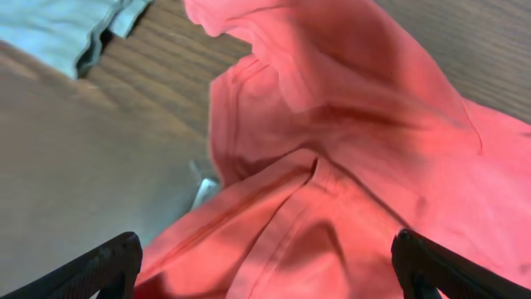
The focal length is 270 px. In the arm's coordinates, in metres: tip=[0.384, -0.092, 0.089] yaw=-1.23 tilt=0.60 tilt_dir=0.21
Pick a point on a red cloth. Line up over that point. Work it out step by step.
Red cloth: at (358, 154)
Going straight down, the gripper lands at: (254, 218)
Offset right in the picture ≈ 0.078 m
Offset up in the picture ≈ 0.046 m
Picture right, in the arm's axes = (cos(yaw), sin(yaw)) = (cos(-1.23), sin(-1.23)) = (0.334, -0.942)
Picture up, in the arm's axes = (-sin(yaw), cos(yaw)) = (0.942, 0.334)
Move = offset right × picture right + offset up × picture up = 0.078 × (0.334, -0.942) + 0.046 × (0.942, 0.334) = (0.069, -0.058) m
Target = tip + move = (0.384, -0.092) + (0.069, -0.058) = (0.453, -0.150) m
Length of the move = √(0.069² + (-0.058)²) = 0.090 m
Lined up before the move (within 0.02 m)? 0.090 ≥ 0.02, so no
